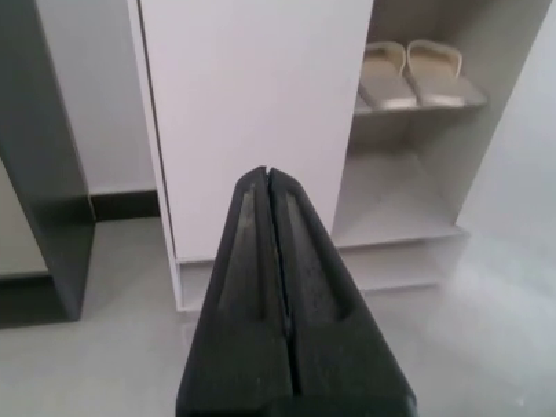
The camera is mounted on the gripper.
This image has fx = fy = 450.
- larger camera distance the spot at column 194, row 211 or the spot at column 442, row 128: the spot at column 442, row 128
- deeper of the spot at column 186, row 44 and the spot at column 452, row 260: the spot at column 452, row 260
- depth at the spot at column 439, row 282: 80.6 cm
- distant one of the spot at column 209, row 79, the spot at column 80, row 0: the spot at column 80, row 0
